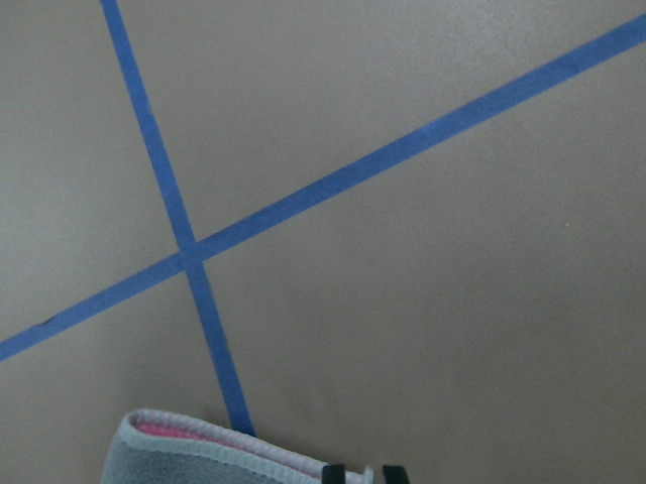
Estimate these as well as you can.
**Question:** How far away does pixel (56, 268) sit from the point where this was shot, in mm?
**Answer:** 256 millimetres, roughly.

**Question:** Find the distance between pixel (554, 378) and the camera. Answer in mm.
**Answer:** 171 millimetres.

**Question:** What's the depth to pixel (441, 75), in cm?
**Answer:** The camera is 20.1 centimetres from pixel (441, 75).

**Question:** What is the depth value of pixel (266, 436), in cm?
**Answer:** About 20.3 centimetres.

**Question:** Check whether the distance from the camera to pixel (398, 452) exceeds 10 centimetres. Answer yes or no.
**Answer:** yes

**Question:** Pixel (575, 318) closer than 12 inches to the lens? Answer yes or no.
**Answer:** yes

